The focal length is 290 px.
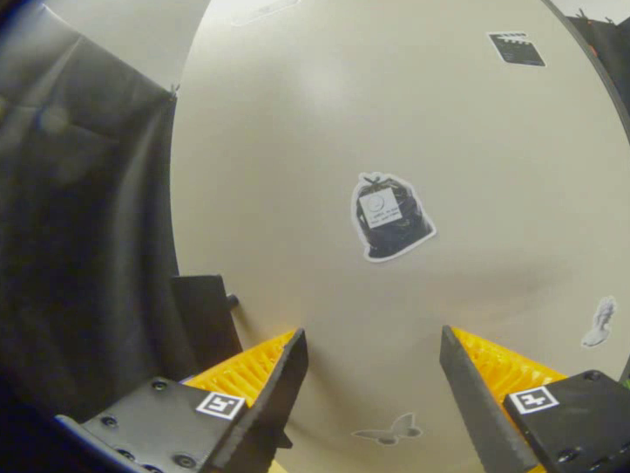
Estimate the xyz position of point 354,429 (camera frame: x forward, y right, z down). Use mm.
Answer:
(163, 17, 163)

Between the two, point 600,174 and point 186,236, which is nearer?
point 600,174

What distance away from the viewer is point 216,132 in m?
0.203

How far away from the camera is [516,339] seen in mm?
133

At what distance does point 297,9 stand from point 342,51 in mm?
105

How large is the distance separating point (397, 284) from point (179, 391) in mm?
130

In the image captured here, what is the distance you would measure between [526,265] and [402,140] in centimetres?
11.7

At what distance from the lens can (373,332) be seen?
16.1 cm

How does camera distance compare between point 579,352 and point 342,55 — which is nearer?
point 579,352

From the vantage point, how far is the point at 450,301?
14.7 centimetres

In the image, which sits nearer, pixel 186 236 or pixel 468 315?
pixel 468 315

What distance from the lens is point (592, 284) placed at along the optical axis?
0.115 m

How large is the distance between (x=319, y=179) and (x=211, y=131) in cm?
10.8

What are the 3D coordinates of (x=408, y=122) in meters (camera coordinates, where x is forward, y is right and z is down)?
(0.158, 0.056, -0.082)

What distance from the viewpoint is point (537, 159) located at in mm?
131

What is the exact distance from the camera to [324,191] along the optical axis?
0.567ft

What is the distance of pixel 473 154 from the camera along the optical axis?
0.474 ft

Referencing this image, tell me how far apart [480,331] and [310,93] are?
0.212 metres

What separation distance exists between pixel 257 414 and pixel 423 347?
113 millimetres

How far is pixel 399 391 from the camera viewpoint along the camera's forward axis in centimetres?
15.5

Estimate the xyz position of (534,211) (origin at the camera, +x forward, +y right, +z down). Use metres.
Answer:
(0.132, 0.128, -0.015)
